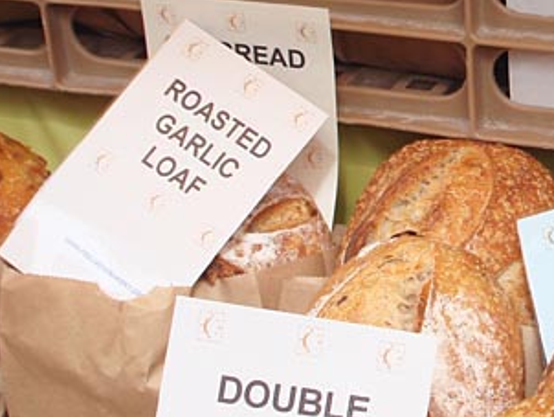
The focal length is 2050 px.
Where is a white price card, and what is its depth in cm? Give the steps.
Location: (164, 169)
Endpoints: (32, 272), (274, 81)
Size in the image = sqrt((274 - 32)^2 + (272 - 81)^2) = 308 px
Physical size: about 16.2 cm
Distance from the camera = focal length * physical size / size in the image = 2050 * 16.2 / 308 = 107.8 cm
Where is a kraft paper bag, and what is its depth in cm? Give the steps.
Location: (109, 359)
Endpoints: (10, 406), (329, 259)
Size in the image = sqrt((329 - 10)^2 + (406 - 259)^2) = 351 px
Physical size: about 17.9 cm
Distance from the camera = focal length * physical size / size in the image = 2050 * 17.9 / 351 = 104.5 cm
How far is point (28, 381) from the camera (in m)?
1.057
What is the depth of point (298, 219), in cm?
108.9
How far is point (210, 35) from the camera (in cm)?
111.5
